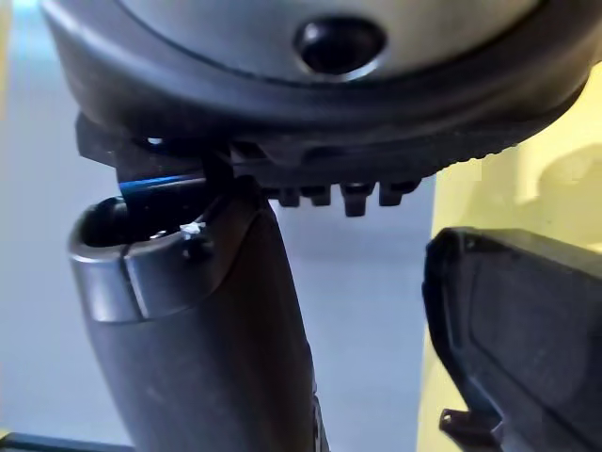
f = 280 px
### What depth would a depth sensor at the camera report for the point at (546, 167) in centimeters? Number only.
17.6

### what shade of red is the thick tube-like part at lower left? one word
Black

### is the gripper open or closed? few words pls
Can't tell from this view

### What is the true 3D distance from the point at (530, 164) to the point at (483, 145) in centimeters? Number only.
16.4

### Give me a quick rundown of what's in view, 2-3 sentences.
A rounded part with a dark rim and a greyish face with a dark round hole fills the top, with a row of small black teeth below it. A thick black tube-like part with an open top end stands at lower left, and an angular black part comes in at lower right. Behind them is a smooth blue-grey surface, with a yellow area on the right.

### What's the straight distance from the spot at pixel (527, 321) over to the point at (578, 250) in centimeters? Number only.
3.0

